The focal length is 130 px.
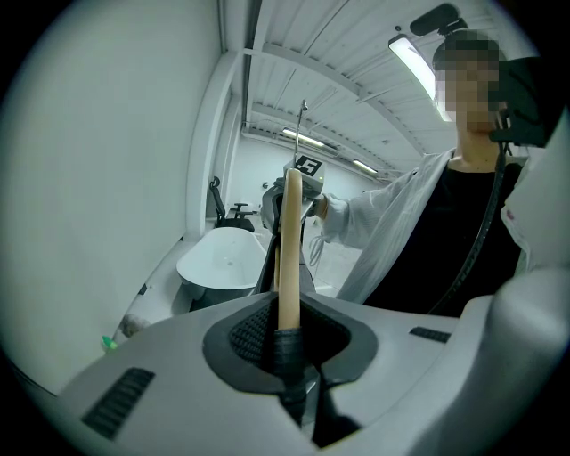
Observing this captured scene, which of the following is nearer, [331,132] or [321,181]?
[321,181]

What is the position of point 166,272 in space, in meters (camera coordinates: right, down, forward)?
(-0.911, 0.346, 0.817)

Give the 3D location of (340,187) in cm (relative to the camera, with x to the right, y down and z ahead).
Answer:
(220.3, -161.5, 493.1)

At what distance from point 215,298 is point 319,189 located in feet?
2.81

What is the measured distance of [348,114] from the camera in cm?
211.6

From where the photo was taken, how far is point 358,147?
3.38 metres

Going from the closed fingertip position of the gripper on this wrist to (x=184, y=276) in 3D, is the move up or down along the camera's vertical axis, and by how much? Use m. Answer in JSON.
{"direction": "down", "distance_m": 0.215}

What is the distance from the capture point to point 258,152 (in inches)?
164.56

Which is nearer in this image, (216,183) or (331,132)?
(216,183)

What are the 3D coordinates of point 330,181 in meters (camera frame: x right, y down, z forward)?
(1.761, -1.803, 4.806)

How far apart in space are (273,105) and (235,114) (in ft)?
4.13

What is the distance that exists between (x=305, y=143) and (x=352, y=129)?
1.71m

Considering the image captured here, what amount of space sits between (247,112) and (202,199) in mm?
2761

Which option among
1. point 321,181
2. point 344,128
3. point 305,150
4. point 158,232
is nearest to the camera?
point 321,181

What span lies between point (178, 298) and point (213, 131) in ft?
4.98

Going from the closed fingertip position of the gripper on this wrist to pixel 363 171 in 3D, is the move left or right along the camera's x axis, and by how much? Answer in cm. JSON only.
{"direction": "right", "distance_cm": 324.4}

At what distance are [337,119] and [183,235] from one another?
3657 millimetres

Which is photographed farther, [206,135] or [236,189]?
[236,189]

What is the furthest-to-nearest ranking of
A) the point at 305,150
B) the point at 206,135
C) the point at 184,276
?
1. the point at 305,150
2. the point at 206,135
3. the point at 184,276

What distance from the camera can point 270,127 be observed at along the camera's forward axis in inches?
146.36

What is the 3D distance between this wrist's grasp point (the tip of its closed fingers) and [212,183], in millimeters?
2161

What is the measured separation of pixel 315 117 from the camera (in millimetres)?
2587

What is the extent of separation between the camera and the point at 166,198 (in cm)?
85.9

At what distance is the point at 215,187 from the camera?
6.073 ft

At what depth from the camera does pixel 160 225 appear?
0.82 metres

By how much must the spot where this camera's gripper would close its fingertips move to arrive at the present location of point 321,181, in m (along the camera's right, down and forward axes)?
(0.069, -0.154, 0.161)

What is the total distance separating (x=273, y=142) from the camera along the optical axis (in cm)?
416.7
